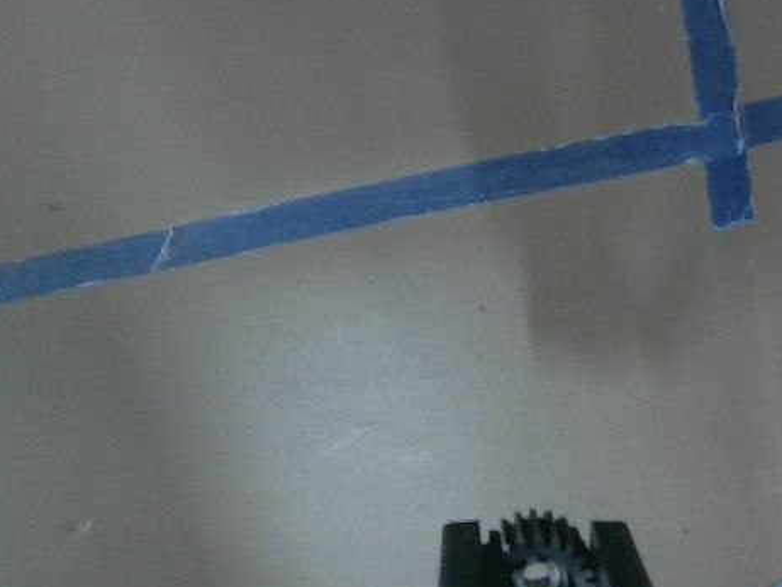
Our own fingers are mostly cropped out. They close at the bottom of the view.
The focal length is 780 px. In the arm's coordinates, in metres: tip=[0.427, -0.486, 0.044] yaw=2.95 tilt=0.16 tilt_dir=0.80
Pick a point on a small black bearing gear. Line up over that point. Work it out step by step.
Small black bearing gear: at (538, 567)
Going straight down, the gripper lands at: (536, 576)
Gap right in the picture ≈ 0.001 m
Gap up in the picture ≈ 0.010 m
Picture right, in the arm's axes = (cos(yaw), sin(yaw)) = (cos(2.95), sin(2.95)) = (-0.982, 0.190)
Picture up, in the arm's axes = (-sin(yaw), cos(yaw)) = (-0.190, -0.982)
Move = gap right · picture right + gap up · picture up = 0.001 · (-0.982, 0.190) + 0.010 · (-0.190, -0.982) = (-0.003, -0.010) m
Target = tip + move = (0.427, -0.486) + (-0.003, -0.010) = (0.424, -0.496) m
Distance to move = √((-0.003)² + (-0.010)²) = 0.010 m
Already lined up (within 0.02 m)? 0.010 < 0.02, so yes
